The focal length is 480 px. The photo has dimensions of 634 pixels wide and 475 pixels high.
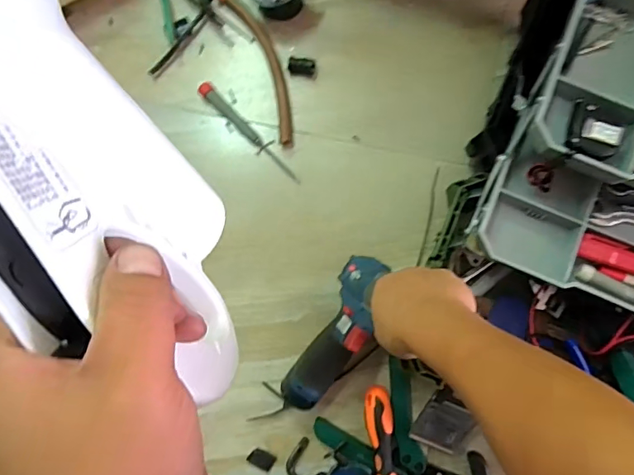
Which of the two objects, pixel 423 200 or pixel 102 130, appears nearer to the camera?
pixel 102 130

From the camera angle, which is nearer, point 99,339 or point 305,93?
point 99,339

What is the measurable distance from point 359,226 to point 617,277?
11.81 inches

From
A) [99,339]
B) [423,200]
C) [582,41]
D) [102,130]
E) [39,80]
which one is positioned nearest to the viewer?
[99,339]

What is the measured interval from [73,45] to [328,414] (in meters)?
0.51

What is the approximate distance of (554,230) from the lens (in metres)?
0.47

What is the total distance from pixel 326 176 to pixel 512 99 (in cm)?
24.6

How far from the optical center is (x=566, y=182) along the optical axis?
470 mm

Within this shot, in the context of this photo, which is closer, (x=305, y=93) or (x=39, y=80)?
(x=39, y=80)

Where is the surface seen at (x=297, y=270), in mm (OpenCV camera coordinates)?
(-22, 41, 620)

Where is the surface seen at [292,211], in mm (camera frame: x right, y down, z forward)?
(-30, -35, 624)

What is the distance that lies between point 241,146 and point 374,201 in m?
0.19

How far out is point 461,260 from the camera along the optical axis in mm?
576

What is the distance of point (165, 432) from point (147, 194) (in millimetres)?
117

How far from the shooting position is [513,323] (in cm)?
55.1

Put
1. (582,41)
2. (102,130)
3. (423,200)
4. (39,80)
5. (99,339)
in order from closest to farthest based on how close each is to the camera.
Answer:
(99,339), (39,80), (102,130), (582,41), (423,200)

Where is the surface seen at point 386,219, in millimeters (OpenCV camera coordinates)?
(91, -24, 610)

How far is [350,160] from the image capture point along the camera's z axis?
619 millimetres

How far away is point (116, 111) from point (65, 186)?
0.172ft

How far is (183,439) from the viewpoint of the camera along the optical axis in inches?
6.44

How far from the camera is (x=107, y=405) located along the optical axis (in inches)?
5.94

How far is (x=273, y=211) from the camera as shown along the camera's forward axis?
2.049 ft

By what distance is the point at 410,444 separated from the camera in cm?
57.4
